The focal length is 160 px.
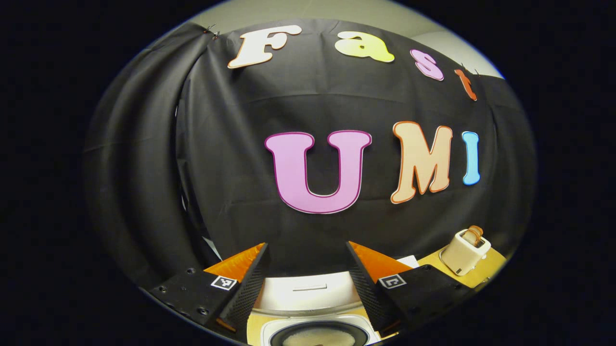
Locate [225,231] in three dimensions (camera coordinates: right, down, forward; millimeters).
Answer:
(-265, 201, 412)

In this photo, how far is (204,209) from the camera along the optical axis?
384mm

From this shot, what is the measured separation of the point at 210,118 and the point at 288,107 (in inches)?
9.73

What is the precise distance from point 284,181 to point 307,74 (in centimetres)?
39.2

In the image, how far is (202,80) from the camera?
0.330 m

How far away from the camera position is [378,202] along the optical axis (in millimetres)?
463

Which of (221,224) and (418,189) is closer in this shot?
(221,224)

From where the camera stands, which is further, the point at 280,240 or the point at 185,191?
the point at 280,240

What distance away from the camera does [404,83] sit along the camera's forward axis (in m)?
0.366

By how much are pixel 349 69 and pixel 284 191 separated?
1.620ft

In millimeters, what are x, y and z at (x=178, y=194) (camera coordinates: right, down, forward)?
(-387, 64, 336)

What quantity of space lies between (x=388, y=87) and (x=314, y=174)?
415 mm

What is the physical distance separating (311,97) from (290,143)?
16.8cm

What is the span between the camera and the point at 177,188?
0.334 meters

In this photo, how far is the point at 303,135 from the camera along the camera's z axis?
1.399 ft

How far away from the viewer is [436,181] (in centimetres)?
44.9

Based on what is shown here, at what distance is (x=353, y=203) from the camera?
461mm

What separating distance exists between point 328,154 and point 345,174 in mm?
83

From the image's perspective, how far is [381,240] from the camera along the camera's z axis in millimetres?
504

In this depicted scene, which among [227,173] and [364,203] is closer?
[227,173]

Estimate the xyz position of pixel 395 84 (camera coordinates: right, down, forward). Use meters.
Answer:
(0.295, -0.354, 0.370)
